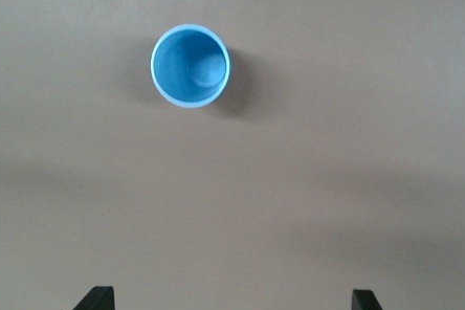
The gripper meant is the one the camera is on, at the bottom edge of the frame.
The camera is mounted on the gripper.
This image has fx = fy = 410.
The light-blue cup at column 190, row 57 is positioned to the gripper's left.
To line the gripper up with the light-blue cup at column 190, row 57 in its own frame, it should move 7.4 cm left and 13.3 cm up.
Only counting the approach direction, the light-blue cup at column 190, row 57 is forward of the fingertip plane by 34.3 cm.
